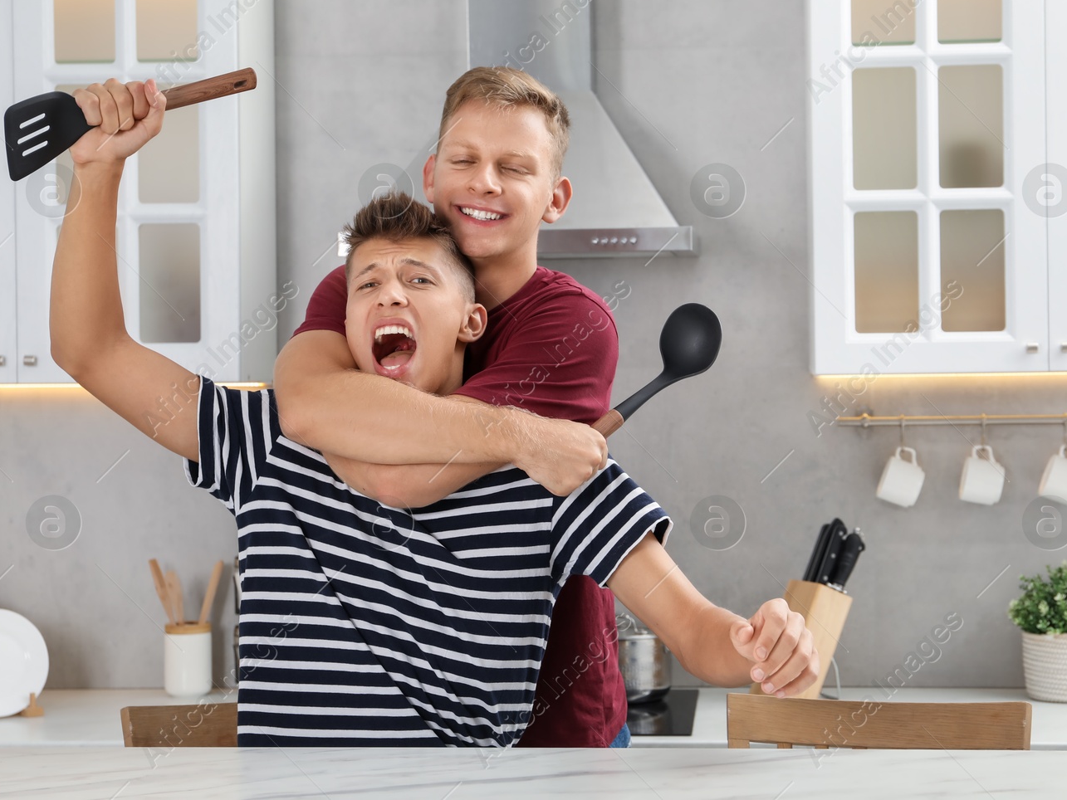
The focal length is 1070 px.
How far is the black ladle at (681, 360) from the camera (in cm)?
169.1
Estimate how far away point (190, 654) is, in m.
2.256
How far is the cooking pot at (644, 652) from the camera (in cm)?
206.4
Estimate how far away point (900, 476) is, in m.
2.229
